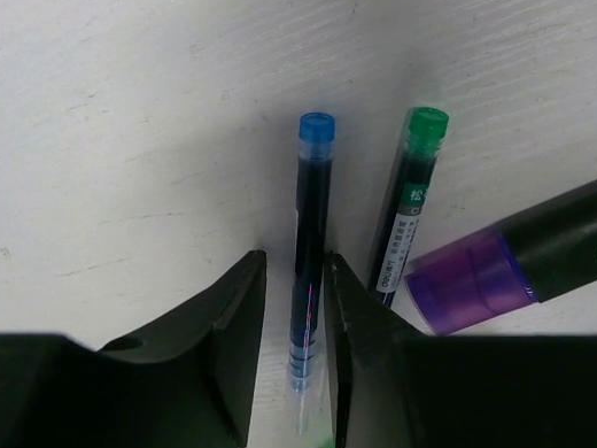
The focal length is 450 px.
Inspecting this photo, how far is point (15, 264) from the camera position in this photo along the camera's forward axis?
0.168 meters

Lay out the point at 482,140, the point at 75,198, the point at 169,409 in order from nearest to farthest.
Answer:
the point at 169,409 < the point at 482,140 < the point at 75,198

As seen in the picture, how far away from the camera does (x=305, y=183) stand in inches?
5.03

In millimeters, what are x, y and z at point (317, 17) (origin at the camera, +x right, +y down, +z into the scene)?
(5, -50, 107)

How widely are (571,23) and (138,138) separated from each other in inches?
4.58

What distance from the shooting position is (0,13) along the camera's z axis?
115 millimetres

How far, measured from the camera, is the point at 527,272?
0.410ft

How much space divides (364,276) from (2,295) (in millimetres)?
142

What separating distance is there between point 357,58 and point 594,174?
0.073 meters

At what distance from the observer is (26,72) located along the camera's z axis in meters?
0.124

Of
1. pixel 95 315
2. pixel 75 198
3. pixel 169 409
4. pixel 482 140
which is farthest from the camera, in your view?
pixel 95 315

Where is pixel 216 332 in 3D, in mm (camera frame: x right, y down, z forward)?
(-15, 20, 83)

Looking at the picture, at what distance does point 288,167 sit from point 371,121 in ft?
0.090

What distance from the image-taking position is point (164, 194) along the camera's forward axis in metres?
0.142

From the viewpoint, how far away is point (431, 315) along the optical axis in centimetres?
13.9

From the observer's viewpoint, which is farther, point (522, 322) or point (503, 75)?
point (522, 322)

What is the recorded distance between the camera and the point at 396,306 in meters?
0.158

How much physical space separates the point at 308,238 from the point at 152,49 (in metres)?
0.068

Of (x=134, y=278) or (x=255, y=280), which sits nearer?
(x=255, y=280)

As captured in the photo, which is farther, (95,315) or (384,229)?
(95,315)

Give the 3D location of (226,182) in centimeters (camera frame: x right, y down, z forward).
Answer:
(-2.2, -1.3, 13.7)

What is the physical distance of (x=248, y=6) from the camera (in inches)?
4.23

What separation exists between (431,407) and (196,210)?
0.396 feet
